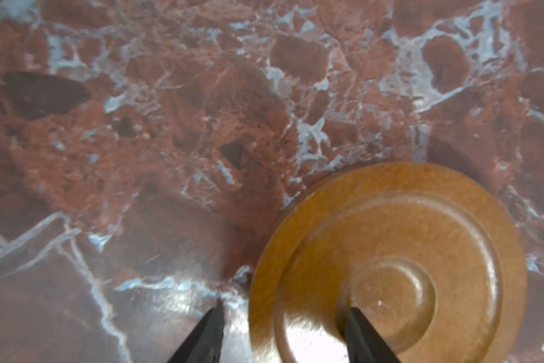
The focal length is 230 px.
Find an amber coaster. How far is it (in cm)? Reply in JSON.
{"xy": [399, 242], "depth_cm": 8.8}
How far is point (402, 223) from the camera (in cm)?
8.7
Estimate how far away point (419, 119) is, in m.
0.090
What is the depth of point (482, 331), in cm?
9.5
